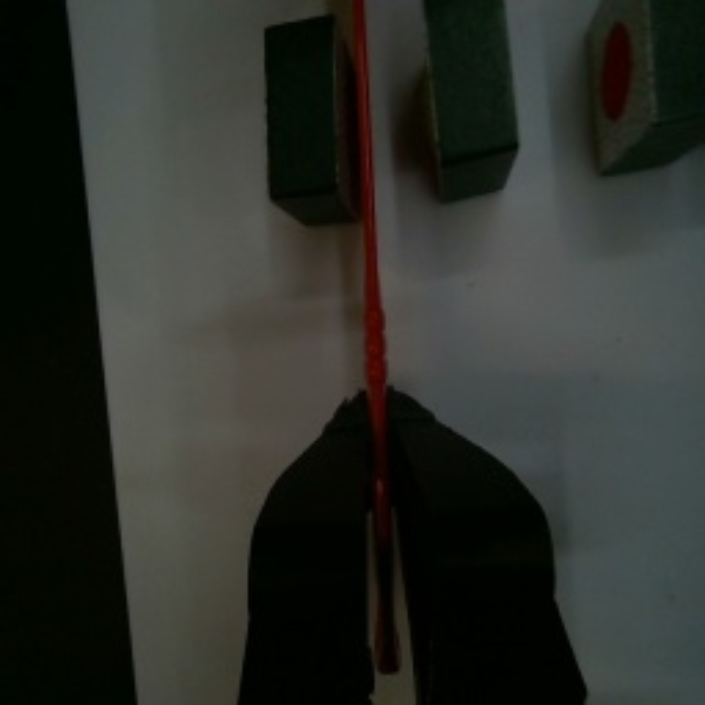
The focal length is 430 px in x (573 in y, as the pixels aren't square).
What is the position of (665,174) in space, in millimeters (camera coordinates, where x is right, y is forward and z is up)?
(92, 127, 40)

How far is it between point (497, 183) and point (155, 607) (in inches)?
6.64

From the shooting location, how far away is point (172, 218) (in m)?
0.16

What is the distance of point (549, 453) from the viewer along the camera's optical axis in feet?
0.44

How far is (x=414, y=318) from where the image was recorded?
0.464ft

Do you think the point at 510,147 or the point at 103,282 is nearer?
the point at 510,147

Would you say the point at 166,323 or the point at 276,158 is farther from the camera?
the point at 166,323

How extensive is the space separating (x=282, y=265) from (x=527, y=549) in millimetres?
109

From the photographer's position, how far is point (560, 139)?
0.13 meters

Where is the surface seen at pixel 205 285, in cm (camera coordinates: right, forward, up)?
(-5.6, 16.0, 1.9)

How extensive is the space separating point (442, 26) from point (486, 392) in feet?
0.26

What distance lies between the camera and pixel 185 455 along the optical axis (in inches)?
6.39

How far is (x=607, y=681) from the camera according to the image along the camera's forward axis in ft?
0.44

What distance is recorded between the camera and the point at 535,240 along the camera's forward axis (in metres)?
0.14

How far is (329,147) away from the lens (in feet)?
0.36

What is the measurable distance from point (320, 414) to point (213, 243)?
0.203ft

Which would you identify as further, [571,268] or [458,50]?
[571,268]
